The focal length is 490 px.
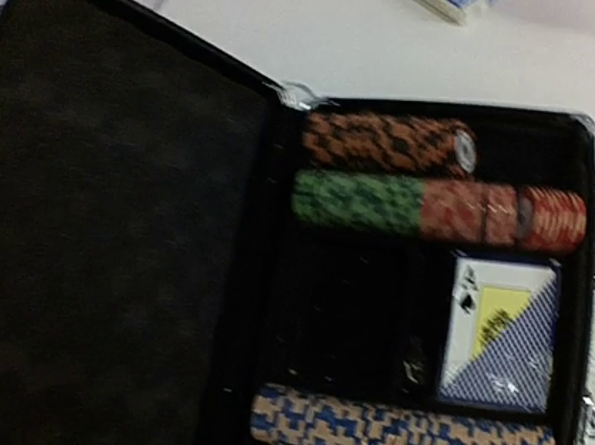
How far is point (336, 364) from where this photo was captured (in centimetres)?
30.8

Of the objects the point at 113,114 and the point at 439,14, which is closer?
the point at 113,114

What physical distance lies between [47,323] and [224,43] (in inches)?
12.59

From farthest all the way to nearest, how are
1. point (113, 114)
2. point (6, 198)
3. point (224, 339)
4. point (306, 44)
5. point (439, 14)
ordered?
point (306, 44)
point (439, 14)
point (224, 339)
point (113, 114)
point (6, 198)

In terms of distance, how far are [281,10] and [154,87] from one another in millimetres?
207

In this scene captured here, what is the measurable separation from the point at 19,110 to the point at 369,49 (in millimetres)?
280

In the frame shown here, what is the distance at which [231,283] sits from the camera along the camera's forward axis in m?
0.314

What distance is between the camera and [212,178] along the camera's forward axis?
0.316 meters

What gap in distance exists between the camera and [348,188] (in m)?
0.303

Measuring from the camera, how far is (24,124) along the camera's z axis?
224 mm

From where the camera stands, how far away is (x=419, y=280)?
30.1cm

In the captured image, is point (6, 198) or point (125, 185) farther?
point (125, 185)

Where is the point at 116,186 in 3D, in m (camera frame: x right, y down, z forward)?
(-0.104, -0.021, 0.266)

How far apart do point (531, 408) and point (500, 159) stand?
0.545 ft

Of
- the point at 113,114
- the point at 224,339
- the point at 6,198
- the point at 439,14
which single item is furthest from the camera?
the point at 439,14

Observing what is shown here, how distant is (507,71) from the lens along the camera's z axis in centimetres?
34.5

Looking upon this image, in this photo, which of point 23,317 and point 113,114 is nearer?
point 23,317

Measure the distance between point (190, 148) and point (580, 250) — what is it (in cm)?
24.9

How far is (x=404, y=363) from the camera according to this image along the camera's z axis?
0.946 ft

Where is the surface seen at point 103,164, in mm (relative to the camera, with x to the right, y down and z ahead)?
(-110, -33, 260)

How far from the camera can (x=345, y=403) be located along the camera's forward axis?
268 millimetres

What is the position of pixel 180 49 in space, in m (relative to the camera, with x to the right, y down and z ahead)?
(-0.078, -0.113, 0.299)

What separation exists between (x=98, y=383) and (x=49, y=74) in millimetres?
170
